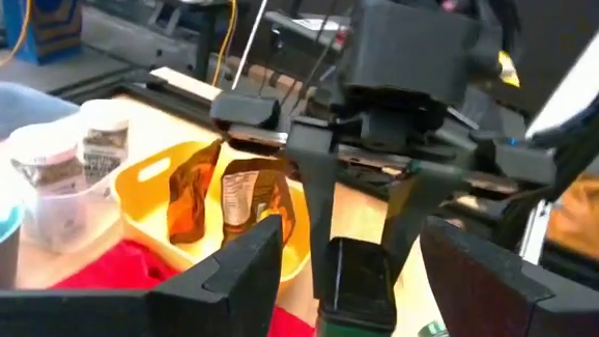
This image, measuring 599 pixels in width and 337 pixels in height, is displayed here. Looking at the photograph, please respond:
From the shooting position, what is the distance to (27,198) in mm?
303

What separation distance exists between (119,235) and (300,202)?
8.01 inches

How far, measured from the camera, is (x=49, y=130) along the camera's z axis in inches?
12.19

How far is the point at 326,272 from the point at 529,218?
1.640 feet

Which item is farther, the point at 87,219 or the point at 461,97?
the point at 87,219

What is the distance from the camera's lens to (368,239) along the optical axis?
19.26 inches

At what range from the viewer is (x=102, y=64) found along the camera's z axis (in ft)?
8.700

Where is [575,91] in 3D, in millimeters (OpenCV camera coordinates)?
(2204, -613, 2560)

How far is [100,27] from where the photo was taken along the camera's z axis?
303.9 centimetres

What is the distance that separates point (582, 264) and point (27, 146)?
0.800 metres

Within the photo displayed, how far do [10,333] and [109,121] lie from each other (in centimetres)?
36.5

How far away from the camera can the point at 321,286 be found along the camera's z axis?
0.560 ft

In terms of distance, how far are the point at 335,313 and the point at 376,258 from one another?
0.145 feet

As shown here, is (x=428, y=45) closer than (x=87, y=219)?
Yes

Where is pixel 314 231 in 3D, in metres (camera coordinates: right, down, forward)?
(0.008, 0.033, 0.176)

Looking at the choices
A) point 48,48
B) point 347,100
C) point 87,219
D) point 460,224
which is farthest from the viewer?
point 48,48

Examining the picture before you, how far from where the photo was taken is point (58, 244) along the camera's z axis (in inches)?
13.29

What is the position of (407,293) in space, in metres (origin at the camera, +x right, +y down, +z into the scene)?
(0.140, 0.162, 0.422)

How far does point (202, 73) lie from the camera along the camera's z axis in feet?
7.381

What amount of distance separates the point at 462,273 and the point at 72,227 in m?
0.379

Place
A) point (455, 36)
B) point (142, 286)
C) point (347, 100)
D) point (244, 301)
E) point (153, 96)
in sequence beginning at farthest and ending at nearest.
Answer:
point (153, 96) > point (142, 286) > point (347, 100) > point (455, 36) > point (244, 301)

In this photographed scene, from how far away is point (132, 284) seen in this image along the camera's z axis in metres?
0.304

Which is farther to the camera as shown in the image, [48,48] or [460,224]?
[48,48]
